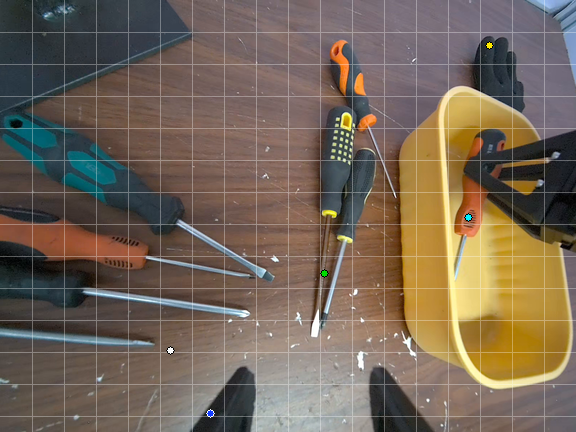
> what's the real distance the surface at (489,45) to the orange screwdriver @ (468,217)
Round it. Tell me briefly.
About 28 centimetres.
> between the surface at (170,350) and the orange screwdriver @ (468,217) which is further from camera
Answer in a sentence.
I'd go with the orange screwdriver @ (468,217).
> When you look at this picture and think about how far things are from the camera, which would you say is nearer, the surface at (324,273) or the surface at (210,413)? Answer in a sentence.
That would be the surface at (210,413).
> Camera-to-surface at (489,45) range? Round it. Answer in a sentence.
I'd say 34 centimetres.
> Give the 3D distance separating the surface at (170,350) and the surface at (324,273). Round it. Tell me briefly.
Best guess: 12 centimetres.
